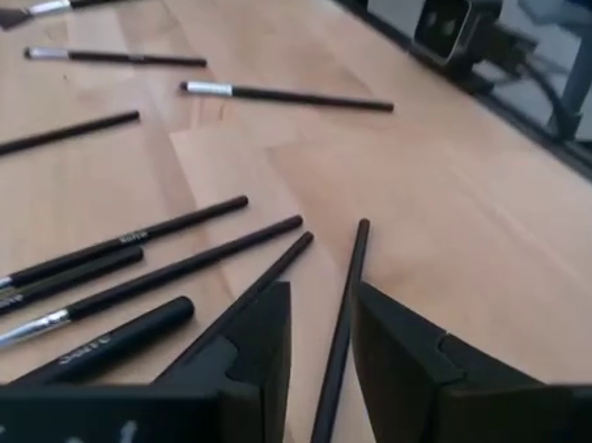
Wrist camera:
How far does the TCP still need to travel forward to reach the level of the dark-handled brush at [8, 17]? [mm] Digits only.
310
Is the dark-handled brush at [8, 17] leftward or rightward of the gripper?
left
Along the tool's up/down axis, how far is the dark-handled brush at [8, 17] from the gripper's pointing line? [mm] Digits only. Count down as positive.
-105
